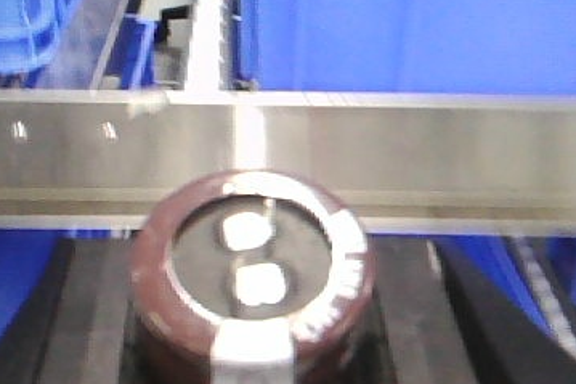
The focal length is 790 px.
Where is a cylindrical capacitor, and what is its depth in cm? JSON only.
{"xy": [252, 262], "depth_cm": 9.6}
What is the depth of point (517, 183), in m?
0.519
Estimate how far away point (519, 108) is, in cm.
50.1
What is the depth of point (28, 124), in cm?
51.1
